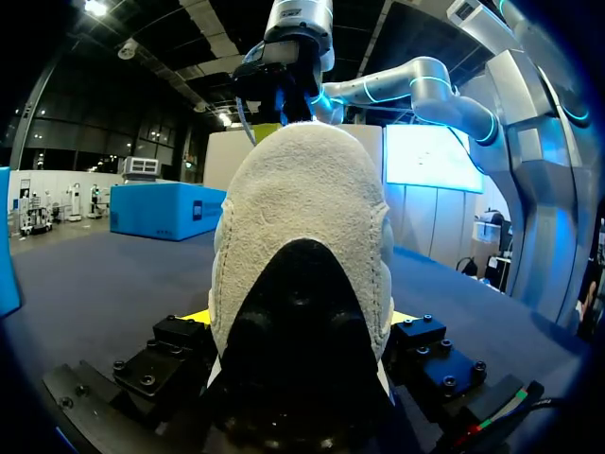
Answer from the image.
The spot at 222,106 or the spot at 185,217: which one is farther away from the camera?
the spot at 222,106

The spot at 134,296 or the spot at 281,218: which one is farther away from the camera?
the spot at 134,296

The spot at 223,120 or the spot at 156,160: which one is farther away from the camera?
the spot at 223,120

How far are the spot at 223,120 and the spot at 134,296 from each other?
725 centimetres

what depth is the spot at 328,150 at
7 centimetres

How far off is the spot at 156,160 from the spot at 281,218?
350 centimetres

